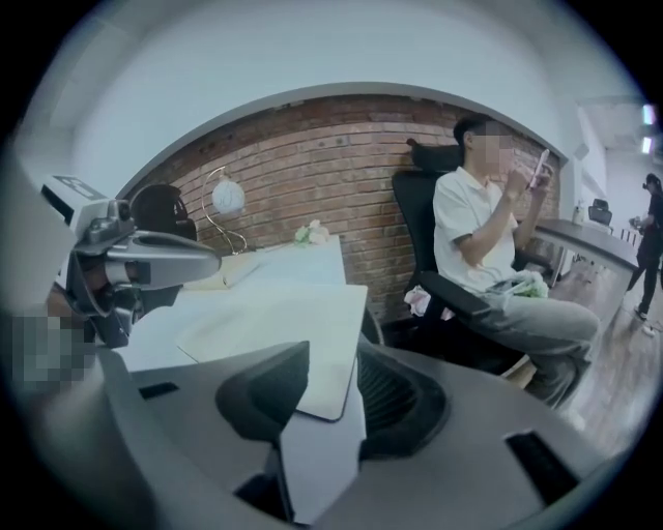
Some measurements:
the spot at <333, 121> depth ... 0.582 m.
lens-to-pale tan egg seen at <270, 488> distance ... Not in view.
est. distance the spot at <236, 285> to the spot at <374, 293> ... 0.755 m.
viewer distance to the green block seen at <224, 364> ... Green block not visible.
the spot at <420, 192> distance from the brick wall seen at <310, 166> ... 0.514 m.
